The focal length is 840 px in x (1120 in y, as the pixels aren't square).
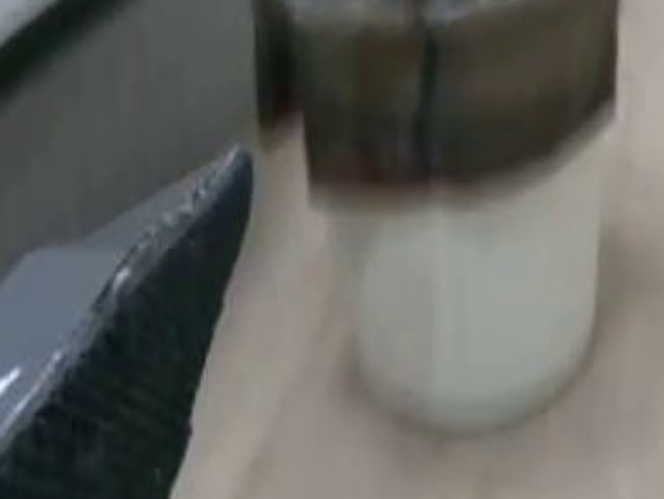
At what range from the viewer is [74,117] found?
793 millimetres

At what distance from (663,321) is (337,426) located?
0.857 feet

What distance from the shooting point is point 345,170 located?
1.687 feet

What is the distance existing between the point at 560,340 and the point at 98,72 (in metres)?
0.461

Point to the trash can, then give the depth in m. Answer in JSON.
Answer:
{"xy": [458, 136], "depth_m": 0.489}

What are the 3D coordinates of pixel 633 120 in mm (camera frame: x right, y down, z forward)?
(326, -104, 867)

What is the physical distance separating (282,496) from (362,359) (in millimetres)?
89

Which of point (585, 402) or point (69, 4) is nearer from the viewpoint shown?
point (585, 402)

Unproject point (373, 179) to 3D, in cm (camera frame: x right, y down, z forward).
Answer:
(2.6, -3.2, 51.0)

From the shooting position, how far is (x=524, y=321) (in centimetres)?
56.0

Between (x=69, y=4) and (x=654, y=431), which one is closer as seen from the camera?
(x=654, y=431)

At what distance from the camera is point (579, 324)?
59.7 centimetres

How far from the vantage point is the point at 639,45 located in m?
0.996

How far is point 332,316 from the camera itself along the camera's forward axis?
722mm

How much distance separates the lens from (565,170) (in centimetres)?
52.1

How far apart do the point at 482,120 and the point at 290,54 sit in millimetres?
117

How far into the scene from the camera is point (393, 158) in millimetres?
501

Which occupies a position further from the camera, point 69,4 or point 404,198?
point 69,4
